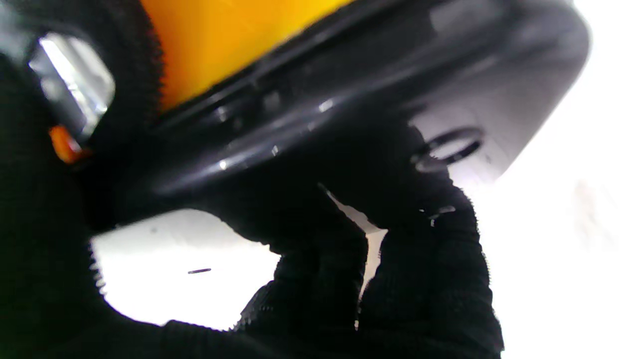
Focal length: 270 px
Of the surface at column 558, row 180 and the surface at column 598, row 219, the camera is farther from the surface at column 558, row 180.
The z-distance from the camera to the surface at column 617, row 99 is 14.2 centimetres.
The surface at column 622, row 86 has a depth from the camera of 13.9 centimetres.
